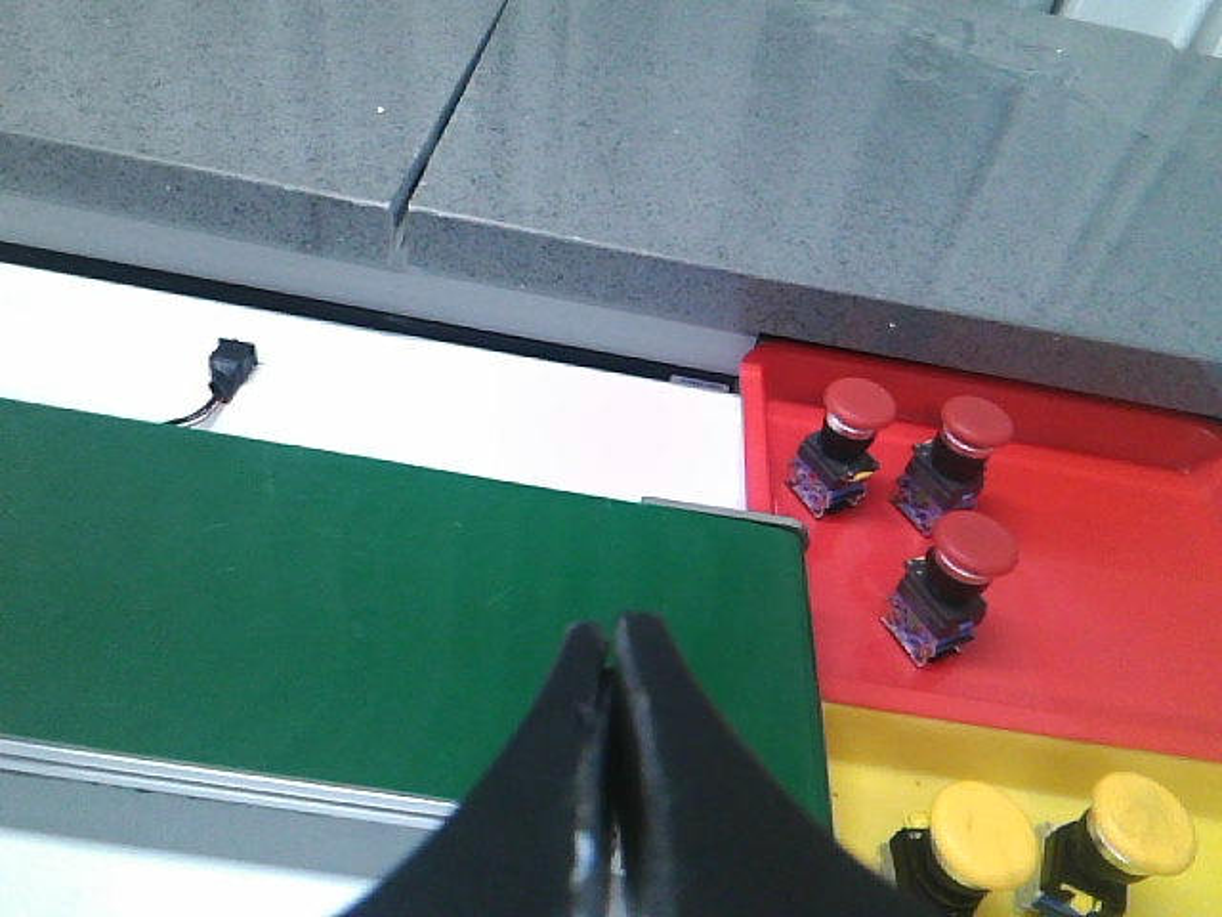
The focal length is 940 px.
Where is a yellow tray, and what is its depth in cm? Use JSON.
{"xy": [888, 759], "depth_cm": 42.3}
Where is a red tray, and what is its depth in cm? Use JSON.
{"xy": [1096, 648], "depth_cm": 49.4}
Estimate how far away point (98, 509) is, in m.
0.375
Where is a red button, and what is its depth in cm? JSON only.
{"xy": [860, 402], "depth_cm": 49.1}
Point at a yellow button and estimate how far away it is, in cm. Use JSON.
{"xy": [986, 849], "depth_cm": 32.5}
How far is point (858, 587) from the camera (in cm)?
49.9
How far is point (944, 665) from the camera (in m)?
0.470
